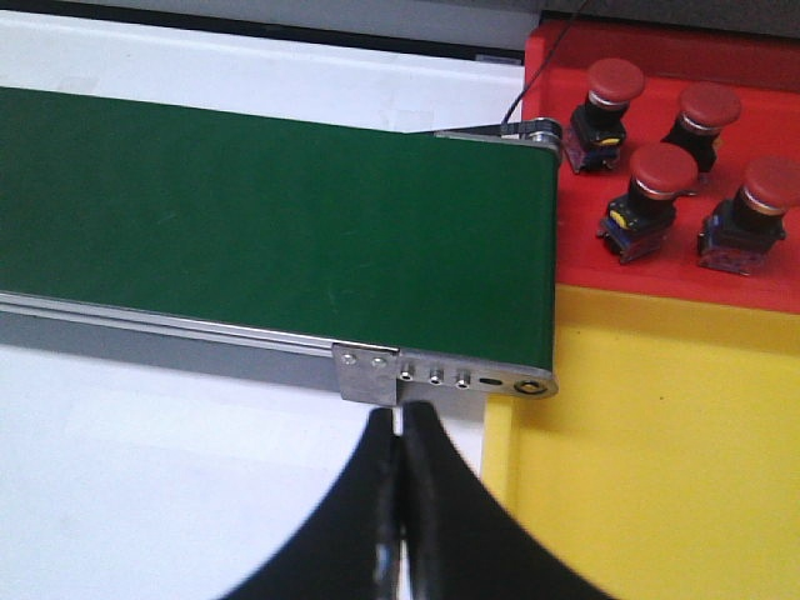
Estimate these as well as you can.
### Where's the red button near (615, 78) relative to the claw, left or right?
Right

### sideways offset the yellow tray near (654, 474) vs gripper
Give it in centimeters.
Right 13.7 cm

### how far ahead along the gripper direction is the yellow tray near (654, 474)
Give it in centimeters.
18.4 cm

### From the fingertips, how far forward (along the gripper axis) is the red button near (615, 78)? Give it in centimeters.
32.4 cm

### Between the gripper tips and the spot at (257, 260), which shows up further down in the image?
The gripper tips

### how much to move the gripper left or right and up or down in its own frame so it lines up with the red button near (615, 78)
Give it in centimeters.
Right 13.6 cm and up 5.6 cm

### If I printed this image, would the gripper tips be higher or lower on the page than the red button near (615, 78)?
Lower

